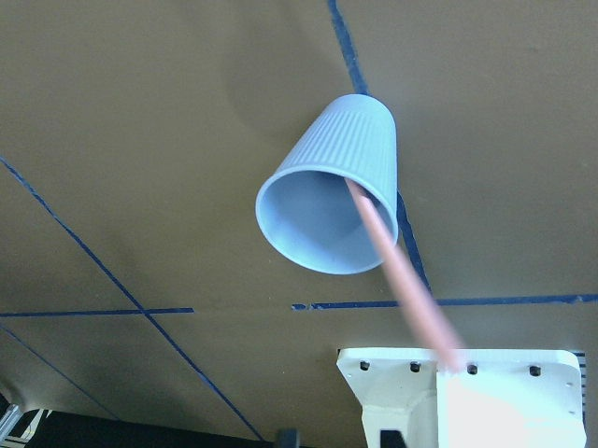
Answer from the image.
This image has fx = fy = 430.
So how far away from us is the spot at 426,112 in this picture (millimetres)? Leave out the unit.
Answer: 298
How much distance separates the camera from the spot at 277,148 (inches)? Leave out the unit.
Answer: 14.0
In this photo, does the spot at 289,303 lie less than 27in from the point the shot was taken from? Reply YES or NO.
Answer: YES
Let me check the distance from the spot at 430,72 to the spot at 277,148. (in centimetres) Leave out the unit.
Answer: 13.2
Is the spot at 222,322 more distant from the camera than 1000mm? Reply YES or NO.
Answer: NO
